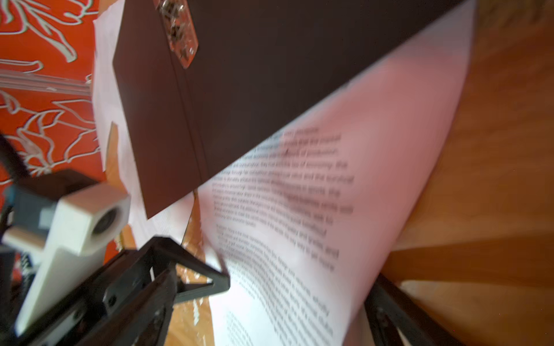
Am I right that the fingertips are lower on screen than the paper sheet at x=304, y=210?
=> Yes.
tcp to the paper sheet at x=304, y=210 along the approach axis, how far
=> Around 3.0 cm forward.
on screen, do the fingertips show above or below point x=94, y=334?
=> In the camera image, the fingertips are above point x=94, y=334.
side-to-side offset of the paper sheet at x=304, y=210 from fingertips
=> Approximately 2.2 cm to the right.
